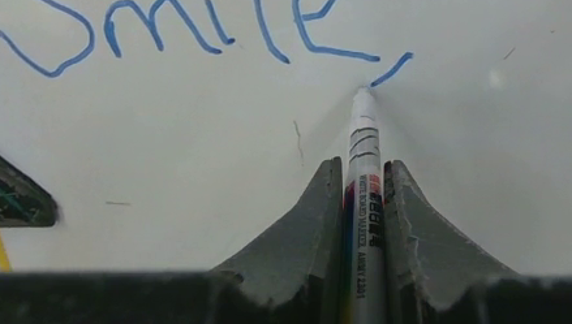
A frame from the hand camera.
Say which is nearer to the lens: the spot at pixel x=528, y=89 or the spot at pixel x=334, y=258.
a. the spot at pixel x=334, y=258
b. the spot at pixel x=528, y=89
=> a
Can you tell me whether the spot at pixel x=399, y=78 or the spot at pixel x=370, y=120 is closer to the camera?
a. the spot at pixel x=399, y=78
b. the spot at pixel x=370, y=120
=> b
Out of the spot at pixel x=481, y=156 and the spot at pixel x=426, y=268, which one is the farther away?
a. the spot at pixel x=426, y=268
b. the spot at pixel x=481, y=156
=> b
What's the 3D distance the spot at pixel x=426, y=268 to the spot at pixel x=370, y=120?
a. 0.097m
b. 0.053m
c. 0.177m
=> a
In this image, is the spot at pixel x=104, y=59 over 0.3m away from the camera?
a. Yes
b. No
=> b
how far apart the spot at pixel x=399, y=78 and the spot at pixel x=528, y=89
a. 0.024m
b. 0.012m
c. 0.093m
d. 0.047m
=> d
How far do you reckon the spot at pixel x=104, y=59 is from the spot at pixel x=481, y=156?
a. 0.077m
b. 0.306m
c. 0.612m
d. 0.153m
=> d
